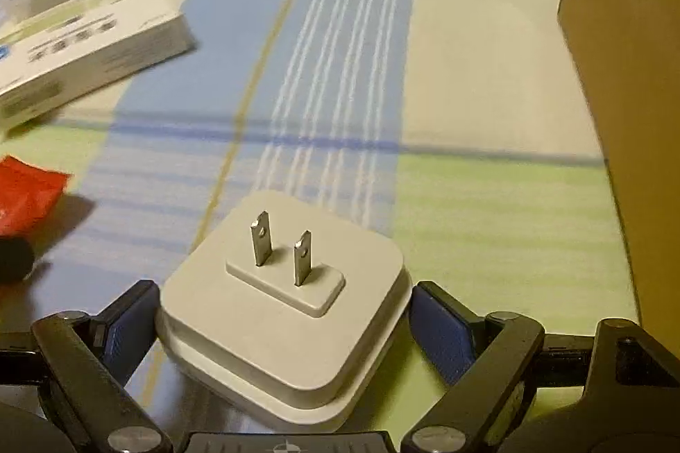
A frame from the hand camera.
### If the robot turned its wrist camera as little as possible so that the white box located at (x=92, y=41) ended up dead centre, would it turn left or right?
left

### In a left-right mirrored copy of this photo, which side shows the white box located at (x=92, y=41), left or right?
right

